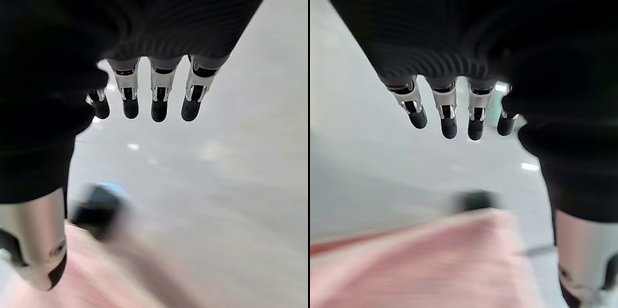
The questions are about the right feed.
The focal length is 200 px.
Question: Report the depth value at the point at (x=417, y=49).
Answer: 7.7 centimeters.

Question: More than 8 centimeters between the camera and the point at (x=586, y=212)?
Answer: No.

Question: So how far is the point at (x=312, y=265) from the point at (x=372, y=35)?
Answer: 25.4 centimeters.

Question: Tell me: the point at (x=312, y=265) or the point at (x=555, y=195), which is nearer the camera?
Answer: The point at (x=555, y=195).

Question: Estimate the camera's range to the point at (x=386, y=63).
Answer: 9.0 centimeters.

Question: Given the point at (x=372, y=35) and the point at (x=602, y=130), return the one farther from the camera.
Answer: The point at (x=372, y=35).

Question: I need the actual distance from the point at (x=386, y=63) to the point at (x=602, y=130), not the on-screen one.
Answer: 8.5 centimeters.

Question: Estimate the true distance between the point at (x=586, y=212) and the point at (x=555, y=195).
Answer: 1.2 centimeters.

